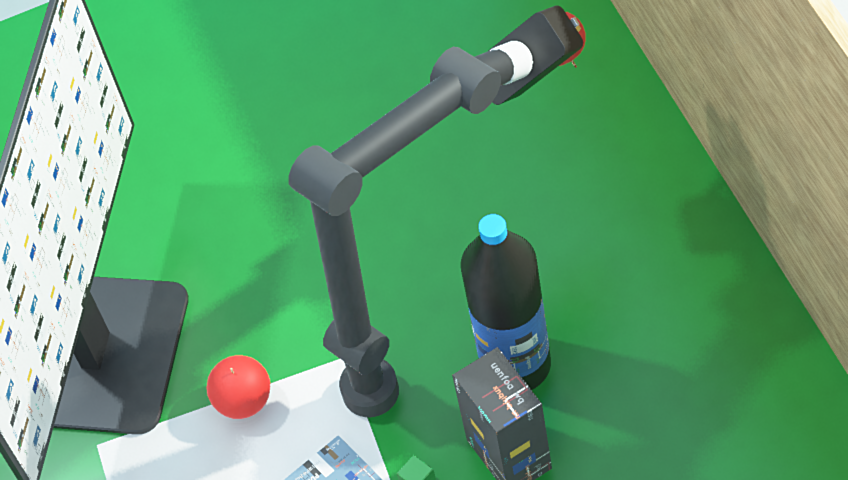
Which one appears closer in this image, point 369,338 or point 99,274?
point 369,338

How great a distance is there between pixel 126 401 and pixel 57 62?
46.0cm

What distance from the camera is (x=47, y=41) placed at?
239.6 centimetres

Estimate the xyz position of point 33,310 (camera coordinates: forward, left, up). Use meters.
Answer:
(2.403, 0.444, -0.080)

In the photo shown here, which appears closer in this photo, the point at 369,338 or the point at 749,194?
the point at 369,338

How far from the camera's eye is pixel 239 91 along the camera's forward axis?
9.518 feet

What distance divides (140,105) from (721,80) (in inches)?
32.55

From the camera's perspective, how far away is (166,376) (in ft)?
8.714

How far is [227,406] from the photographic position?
2573 mm

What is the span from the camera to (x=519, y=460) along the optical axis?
8.094 feet

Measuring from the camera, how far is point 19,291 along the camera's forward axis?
2356 millimetres

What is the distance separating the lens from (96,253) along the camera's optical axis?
2603 mm

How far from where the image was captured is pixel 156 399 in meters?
2.639

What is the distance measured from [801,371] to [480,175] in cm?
50.2

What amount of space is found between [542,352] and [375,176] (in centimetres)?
39.0

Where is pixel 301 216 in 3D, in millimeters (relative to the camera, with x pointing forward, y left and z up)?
(2776, 161, 31)

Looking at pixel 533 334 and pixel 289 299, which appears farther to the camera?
pixel 289 299
